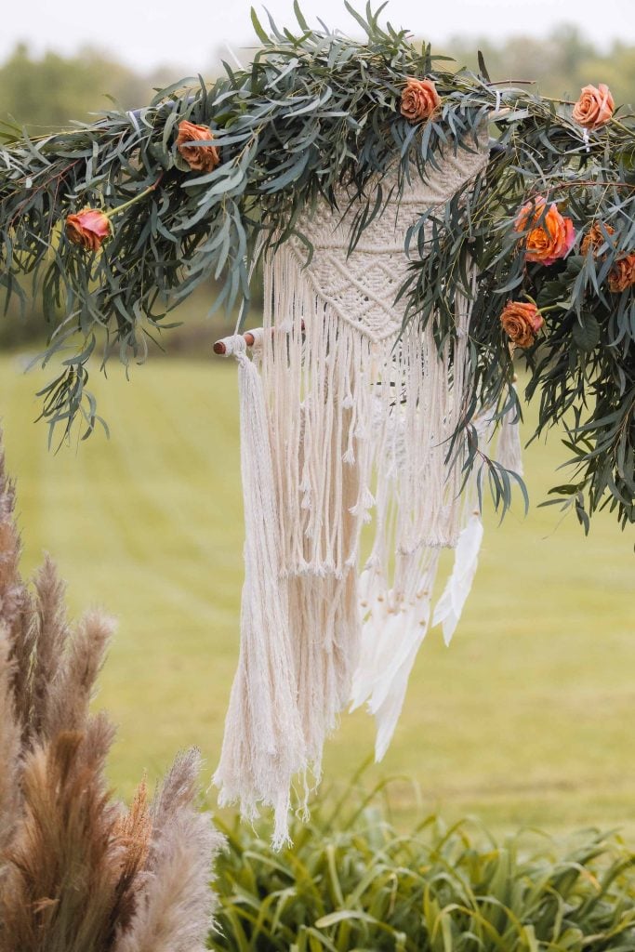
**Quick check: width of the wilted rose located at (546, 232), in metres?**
approx. 0.07 m

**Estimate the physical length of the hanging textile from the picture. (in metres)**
approx. 0.79 m

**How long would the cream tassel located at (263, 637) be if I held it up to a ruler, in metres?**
approx. 0.59 m

